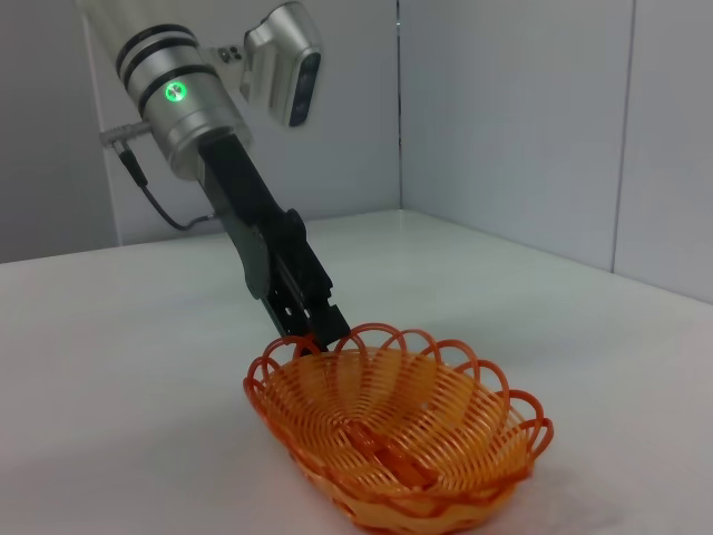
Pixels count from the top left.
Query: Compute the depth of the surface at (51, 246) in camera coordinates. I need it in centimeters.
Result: around 89.6cm
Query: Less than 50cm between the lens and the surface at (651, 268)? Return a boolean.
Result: false
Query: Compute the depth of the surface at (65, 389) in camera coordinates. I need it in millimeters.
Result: around 450mm
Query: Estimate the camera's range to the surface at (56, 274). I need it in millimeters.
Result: around 710mm
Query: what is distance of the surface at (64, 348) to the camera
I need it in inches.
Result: around 20.3in
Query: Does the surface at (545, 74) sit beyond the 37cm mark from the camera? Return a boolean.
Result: true
